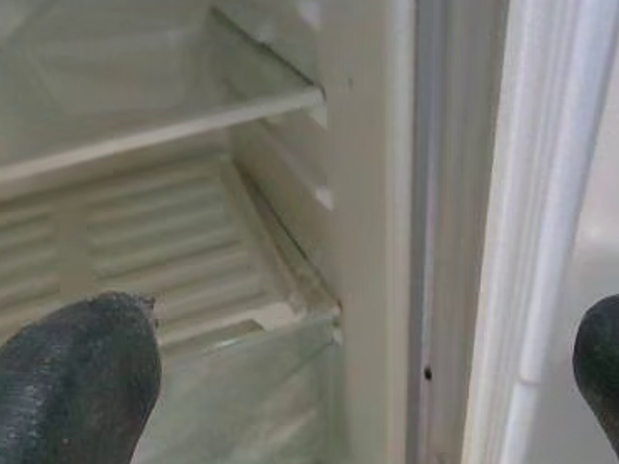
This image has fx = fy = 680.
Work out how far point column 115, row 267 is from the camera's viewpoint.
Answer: 56.8 cm
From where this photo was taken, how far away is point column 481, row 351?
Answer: 33.0 cm
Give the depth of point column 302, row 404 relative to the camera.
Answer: 59.9 cm
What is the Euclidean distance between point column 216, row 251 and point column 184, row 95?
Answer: 16.1 cm
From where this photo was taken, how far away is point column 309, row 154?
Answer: 50.4 cm
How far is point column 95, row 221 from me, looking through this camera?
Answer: 62.4 cm
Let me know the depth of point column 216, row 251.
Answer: 57.6 cm
